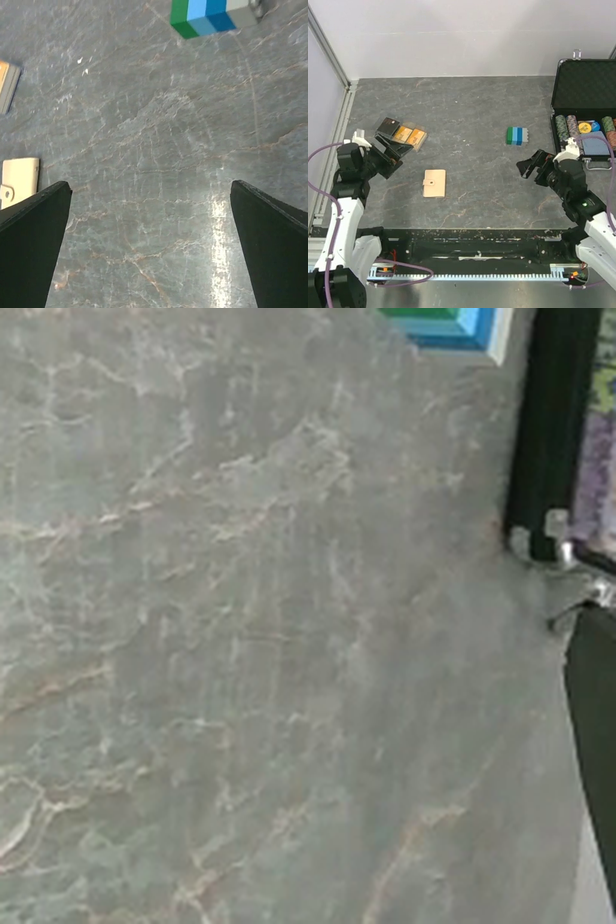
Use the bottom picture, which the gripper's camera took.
1. Which is more close to camera, the point at (x=145, y=337) or the point at (x=549, y=718)? Tell me briefly.
The point at (x=145, y=337), I think.
2. Which is more close to camera, the point at (x=138, y=492) or the point at (x=410, y=632)? Tell me briefly.
The point at (x=138, y=492), I think.
3. How far is the point at (x=229, y=809) from me, looking through this camera in inches? Tell me briefly.
19.5 inches or so.
